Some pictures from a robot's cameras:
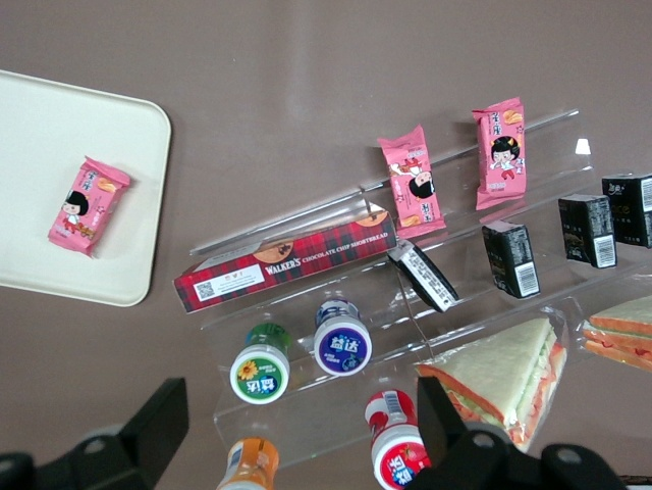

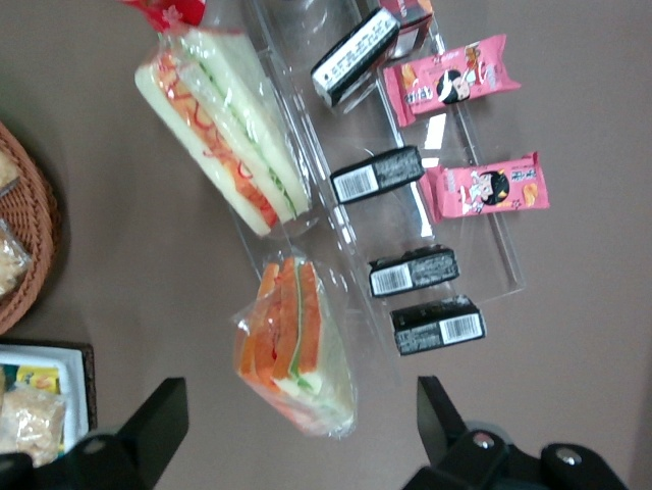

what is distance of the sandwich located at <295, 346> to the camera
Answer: About 23.3 cm.
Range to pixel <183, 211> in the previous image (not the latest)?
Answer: About 51.2 cm.
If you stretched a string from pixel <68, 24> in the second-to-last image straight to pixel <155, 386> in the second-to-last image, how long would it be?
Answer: About 47.7 cm.
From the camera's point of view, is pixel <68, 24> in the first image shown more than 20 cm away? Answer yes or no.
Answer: Yes.
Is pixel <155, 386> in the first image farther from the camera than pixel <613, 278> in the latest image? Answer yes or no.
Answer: Yes.
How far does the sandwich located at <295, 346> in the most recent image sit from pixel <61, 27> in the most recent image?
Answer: About 47.0 cm.
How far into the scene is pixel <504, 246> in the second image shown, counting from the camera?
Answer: About 45.6 cm.
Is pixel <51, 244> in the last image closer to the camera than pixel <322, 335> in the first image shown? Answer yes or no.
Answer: No.
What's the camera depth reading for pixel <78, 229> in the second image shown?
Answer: About 47.7 cm.
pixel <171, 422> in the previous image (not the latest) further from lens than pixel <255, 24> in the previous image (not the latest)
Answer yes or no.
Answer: No.
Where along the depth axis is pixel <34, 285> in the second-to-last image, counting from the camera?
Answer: About 51.4 cm.
